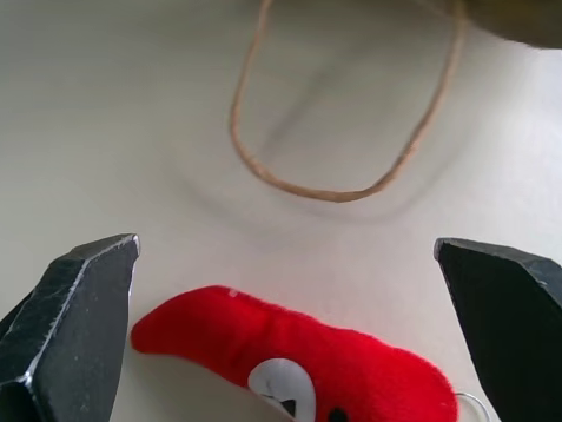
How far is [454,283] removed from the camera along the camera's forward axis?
0.101 m

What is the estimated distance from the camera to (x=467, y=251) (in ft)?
0.312

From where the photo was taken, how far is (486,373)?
87 millimetres

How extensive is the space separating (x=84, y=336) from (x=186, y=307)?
8.2cm

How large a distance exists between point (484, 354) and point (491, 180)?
0.402 ft

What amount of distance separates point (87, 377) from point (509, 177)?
0.180 metres

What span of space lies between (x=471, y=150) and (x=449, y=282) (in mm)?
113

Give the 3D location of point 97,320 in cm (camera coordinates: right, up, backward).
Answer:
(-3.0, -1.8, -7.5)

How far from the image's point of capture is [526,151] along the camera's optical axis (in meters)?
0.200

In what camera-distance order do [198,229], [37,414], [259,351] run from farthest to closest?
[198,229] → [259,351] → [37,414]

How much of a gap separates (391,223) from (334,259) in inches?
1.09

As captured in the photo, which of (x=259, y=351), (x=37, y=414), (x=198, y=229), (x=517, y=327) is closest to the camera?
(x=37, y=414)

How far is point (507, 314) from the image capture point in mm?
81

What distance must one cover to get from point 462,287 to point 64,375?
0.075 m

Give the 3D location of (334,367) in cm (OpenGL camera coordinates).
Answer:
(1.5, -4.4, -13.4)

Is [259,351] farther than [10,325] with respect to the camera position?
Yes

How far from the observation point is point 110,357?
0.262 feet

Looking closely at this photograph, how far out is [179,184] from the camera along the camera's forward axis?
0.194 meters

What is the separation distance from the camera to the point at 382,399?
0.128 metres

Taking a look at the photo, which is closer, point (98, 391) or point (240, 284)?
point (98, 391)

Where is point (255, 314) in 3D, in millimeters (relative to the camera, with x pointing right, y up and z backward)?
(-8, -32, -147)

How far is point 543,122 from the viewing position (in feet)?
0.675

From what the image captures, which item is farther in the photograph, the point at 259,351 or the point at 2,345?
the point at 259,351
